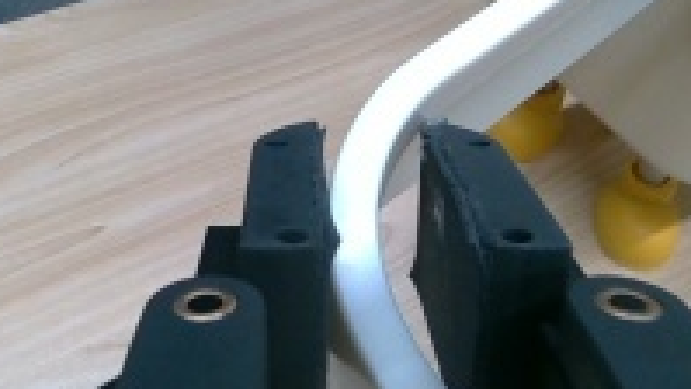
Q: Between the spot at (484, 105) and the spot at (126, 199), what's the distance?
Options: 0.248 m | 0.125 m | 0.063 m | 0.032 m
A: 0.248 m
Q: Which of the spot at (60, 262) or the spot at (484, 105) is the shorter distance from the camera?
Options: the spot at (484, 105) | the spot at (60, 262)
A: the spot at (484, 105)
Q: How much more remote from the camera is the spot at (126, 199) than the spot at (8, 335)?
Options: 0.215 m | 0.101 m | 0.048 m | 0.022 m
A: 0.048 m
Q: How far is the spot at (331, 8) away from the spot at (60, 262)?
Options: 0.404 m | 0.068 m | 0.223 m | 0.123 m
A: 0.223 m
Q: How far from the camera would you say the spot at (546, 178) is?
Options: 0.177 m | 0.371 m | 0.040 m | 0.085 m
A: 0.371 m
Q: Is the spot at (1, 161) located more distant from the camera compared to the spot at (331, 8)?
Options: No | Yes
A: No
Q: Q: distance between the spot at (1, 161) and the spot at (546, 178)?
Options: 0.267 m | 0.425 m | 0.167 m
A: 0.267 m
